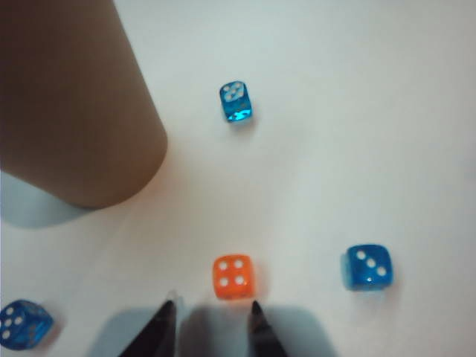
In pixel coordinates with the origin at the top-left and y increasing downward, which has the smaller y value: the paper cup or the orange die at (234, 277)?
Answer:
the paper cup
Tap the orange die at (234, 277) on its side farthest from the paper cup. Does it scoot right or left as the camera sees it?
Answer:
left
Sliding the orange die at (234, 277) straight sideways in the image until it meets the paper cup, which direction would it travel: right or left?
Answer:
left
